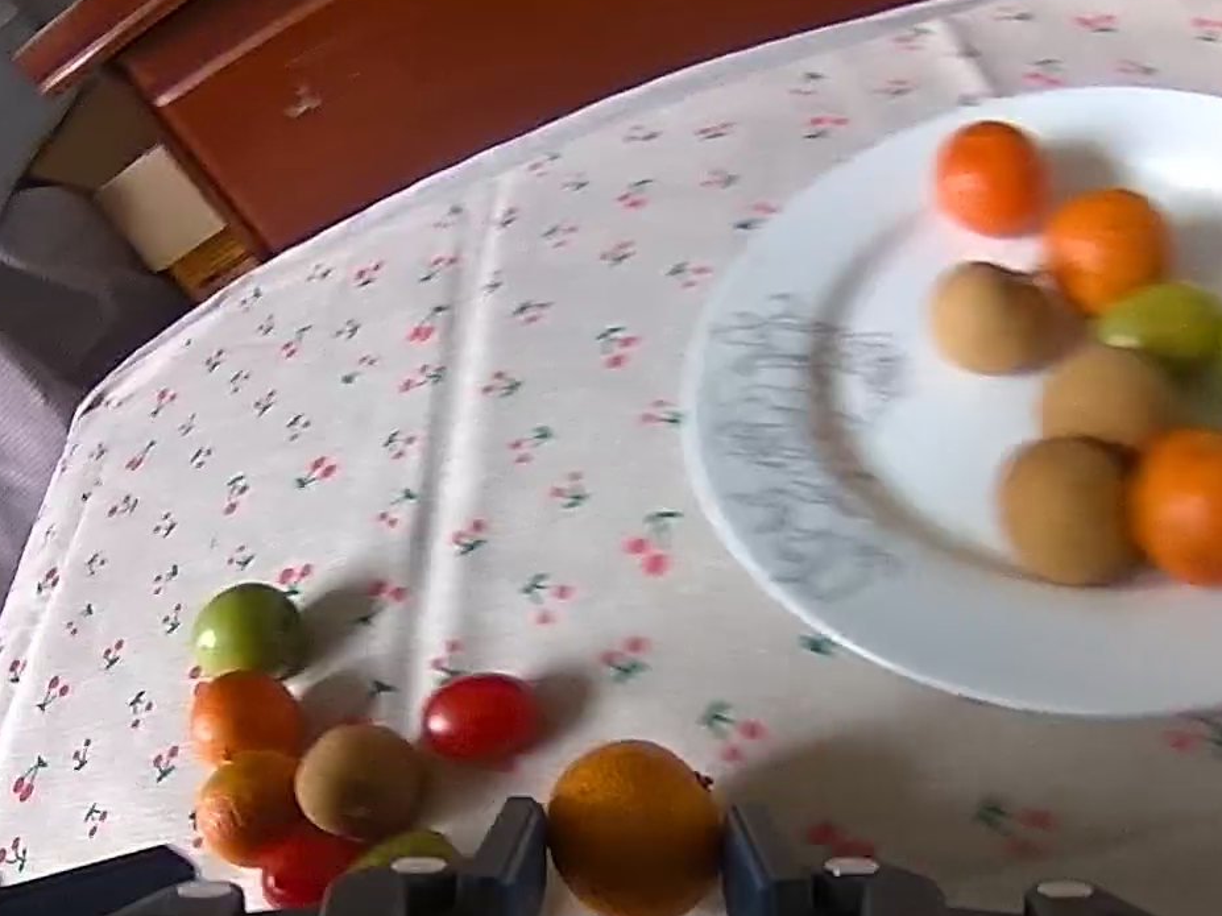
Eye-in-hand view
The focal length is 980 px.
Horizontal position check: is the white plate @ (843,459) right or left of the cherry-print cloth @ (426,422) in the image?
right

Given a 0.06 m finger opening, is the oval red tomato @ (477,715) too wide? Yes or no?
no

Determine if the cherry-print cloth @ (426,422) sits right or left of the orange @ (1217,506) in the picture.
left

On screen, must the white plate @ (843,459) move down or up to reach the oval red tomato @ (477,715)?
down

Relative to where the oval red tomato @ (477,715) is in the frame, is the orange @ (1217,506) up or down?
up

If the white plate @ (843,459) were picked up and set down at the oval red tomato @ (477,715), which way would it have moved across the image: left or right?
left

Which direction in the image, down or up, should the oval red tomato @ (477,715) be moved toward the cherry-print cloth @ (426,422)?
up

